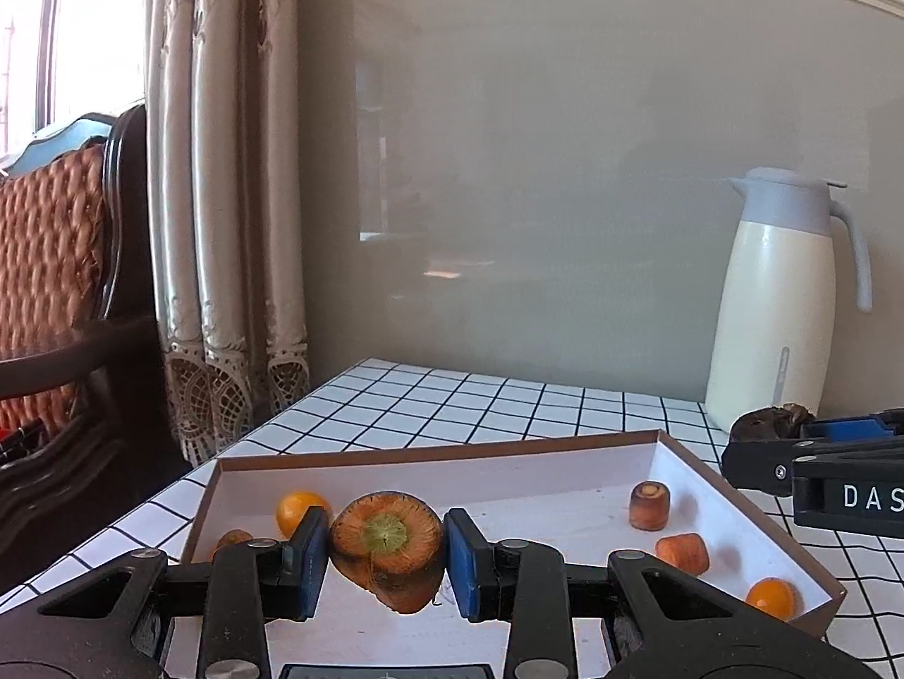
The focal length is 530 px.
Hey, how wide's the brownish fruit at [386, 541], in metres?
It measures about 0.033 metres.
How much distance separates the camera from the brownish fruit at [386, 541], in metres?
I'd say 0.138 metres.
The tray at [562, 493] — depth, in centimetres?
37.8 centimetres from the camera.
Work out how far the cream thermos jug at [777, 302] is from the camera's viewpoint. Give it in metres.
Roughly 0.390 metres from the viewpoint.
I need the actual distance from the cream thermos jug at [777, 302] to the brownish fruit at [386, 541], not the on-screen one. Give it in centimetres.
approx 46.1 centimetres
